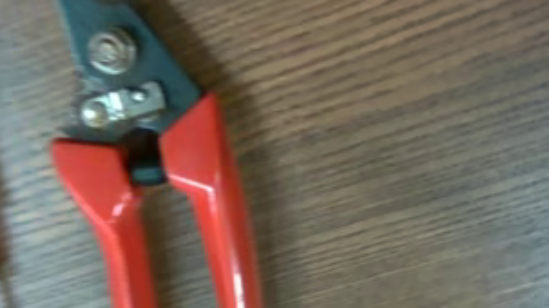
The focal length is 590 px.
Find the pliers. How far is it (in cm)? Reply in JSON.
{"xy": [145, 140], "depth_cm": 16.6}
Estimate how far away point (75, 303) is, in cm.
19.5
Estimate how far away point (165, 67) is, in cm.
15.9
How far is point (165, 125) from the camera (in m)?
0.162
